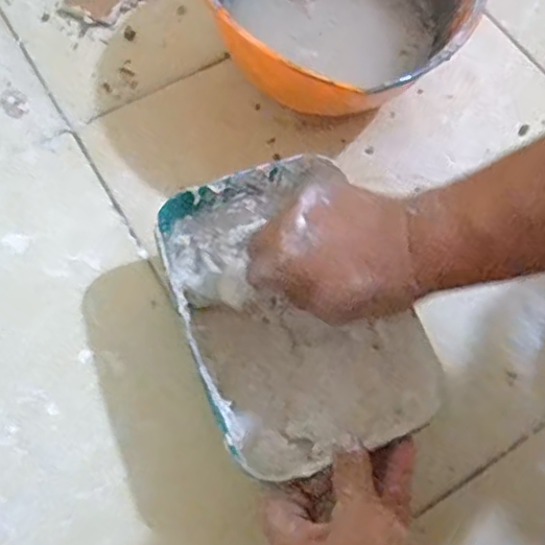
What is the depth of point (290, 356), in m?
0.41
